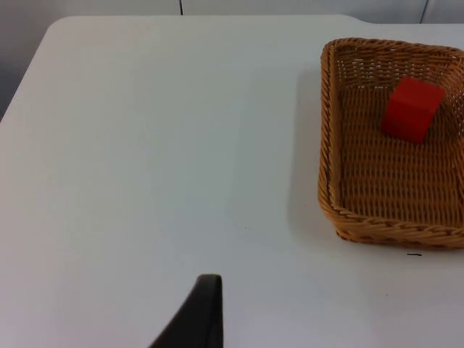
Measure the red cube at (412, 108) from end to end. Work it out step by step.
True size ≈ 6.7 cm
Endpoints: (402, 139), (422, 81)
Size in the image = √((422 - 402)² + (139 - 81)²) = 61 px
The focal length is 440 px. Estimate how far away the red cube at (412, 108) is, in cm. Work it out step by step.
Distance from the camera = focal length × true size / size in the image = 440 × 6.7 / 61 = 48.3 cm
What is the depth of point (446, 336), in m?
0.389
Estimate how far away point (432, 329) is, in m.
0.393
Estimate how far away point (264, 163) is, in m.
0.522
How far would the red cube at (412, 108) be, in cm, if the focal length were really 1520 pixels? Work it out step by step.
Distance from the camera = focal length × true size / size in the image = 1520 × 6.7 / 61 = 167.0 cm
